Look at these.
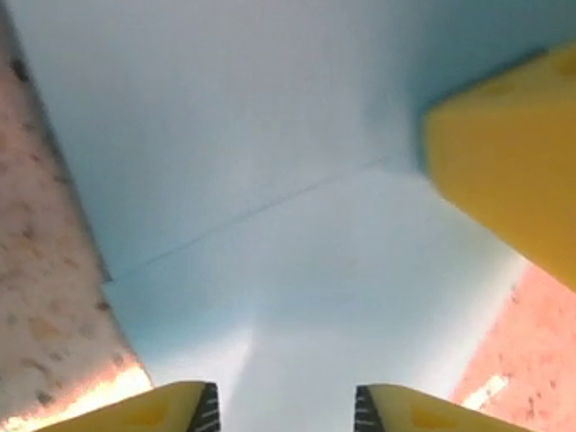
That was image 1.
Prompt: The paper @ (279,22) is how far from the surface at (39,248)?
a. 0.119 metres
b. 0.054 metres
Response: b. 0.054 metres

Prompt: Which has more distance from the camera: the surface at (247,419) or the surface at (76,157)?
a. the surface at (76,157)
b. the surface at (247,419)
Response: b. the surface at (247,419)

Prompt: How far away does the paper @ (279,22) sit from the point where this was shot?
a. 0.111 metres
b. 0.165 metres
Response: a. 0.111 metres

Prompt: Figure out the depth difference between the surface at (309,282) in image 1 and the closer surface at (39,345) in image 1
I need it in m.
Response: 0.020 metres

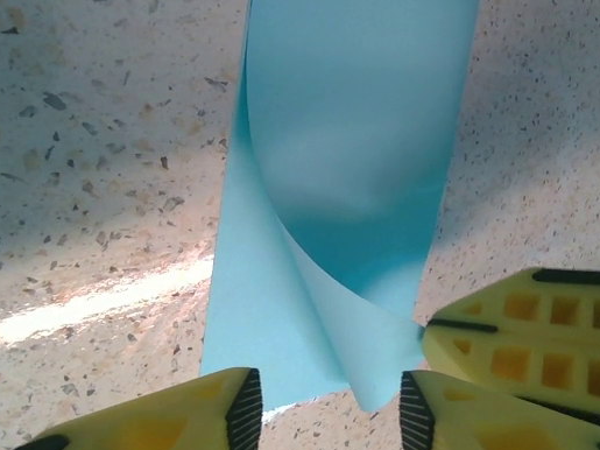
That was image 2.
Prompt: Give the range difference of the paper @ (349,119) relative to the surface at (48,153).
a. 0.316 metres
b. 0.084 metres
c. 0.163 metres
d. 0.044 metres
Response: d. 0.044 metres

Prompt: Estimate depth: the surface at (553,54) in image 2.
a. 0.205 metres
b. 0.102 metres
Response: a. 0.205 metres

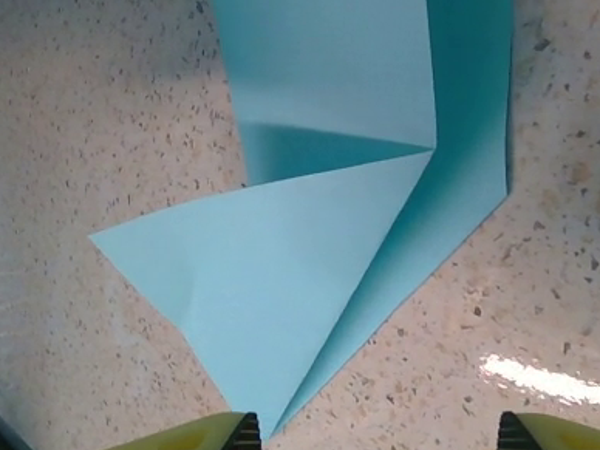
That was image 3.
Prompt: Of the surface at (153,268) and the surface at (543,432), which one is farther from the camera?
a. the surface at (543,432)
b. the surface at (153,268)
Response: b. the surface at (153,268)

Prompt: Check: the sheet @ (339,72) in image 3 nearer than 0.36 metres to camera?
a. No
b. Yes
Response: b. Yes

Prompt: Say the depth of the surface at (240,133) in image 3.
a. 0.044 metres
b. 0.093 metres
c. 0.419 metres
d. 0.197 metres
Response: d. 0.197 metres

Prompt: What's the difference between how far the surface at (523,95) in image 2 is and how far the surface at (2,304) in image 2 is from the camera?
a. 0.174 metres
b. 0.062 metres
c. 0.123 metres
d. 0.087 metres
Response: d. 0.087 metres

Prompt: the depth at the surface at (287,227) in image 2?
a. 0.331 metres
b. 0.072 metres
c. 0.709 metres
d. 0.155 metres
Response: d. 0.155 metres

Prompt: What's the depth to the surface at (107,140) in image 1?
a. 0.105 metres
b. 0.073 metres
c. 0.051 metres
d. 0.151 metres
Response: a. 0.105 metres

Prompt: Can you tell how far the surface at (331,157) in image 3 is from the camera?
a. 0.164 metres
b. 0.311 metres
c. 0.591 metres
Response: a. 0.164 metres

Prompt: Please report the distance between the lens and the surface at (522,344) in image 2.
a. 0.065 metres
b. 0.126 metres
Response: b. 0.126 metres

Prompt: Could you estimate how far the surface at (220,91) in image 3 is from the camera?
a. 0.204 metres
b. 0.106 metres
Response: a. 0.204 metres

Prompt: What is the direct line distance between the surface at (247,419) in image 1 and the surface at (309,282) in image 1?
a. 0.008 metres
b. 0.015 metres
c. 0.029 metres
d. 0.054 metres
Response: c. 0.029 metres

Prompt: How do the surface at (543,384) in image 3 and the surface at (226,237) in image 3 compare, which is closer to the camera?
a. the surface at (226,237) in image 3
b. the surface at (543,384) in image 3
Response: b. the surface at (543,384) in image 3

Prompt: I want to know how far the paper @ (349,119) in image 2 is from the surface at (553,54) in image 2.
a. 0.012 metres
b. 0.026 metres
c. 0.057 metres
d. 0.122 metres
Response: d. 0.122 metres

